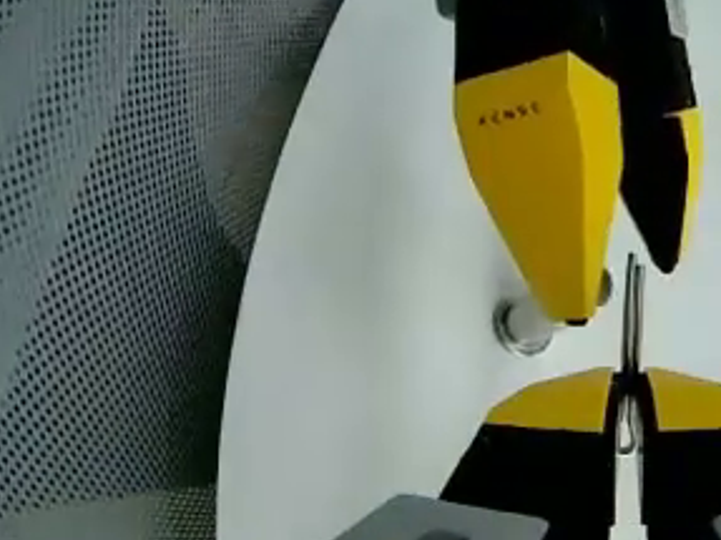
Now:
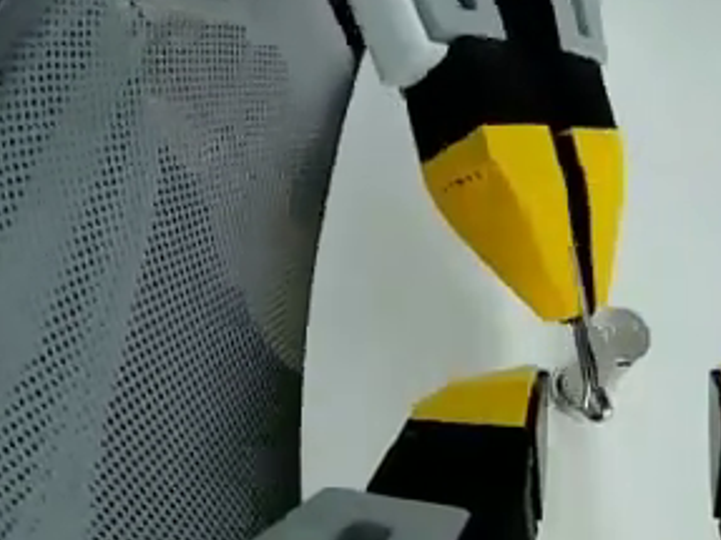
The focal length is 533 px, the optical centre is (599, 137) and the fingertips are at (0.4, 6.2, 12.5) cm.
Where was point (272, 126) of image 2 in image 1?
[266, 4]
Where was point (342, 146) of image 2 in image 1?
[331, 38]
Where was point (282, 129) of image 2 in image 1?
[276, 8]
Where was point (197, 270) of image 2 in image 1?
[165, 142]
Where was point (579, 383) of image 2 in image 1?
[530, 323]
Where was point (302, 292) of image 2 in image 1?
[262, 186]
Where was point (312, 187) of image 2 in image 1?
[293, 74]
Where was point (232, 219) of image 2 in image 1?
[208, 95]
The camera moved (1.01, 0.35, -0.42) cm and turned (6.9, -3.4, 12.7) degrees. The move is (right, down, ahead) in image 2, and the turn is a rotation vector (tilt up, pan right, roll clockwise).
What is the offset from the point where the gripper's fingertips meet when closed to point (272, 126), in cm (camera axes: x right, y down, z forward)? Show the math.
In image 1: (266, 4)
Lens distortion: too large to triangulate
Depth by eye ~ 23.7 cm
Right of the camera ~ -16.9 cm
Down from the camera ~ -0.6 cm
From the fingertips = (right, down, depth) - fingertips = (-16.9, -0.6, 23.7) - (0.4, 6.2, 12.5) = (-17.3, -6.8, 11.2) cm
Would closing now pinch that exact spot? no
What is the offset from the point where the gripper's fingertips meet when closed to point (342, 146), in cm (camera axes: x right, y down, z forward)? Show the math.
In image 1: (331, 38)
Lens distortion: too large to triangulate
Depth by eye ~ 26.2 cm
Right of the camera ~ -13.8 cm
Down from the camera ~ 0.5 cm
From the fingertips = (right, down, depth) - fingertips = (-13.8, 0.5, 26.2) - (0.4, 6.2, 12.5) = (-14.2, -5.7, 13.7) cm
Would closing now pinch that exact spot? no
